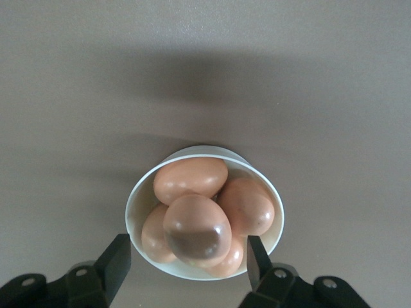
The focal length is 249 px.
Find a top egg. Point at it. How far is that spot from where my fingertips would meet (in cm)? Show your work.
Where the fingertips would meet: at (191, 245), depth ≈ 16.4 cm
Top egg: at (195, 229), depth ≈ 15.1 cm
Ahead = object depth - fingertip depth = 15.1 - 16.4 = -1.3 cm
Right of the fingertips ≈ 0.4 cm
Down from the fingertips ≈ -1.4 cm
Total distance = √(ahead² + right² + down²) = √((-1.3)² + 0.4² + (-1.4)²) = 2.0 cm
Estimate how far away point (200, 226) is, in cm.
15.2
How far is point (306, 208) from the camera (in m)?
0.234
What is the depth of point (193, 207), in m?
0.156
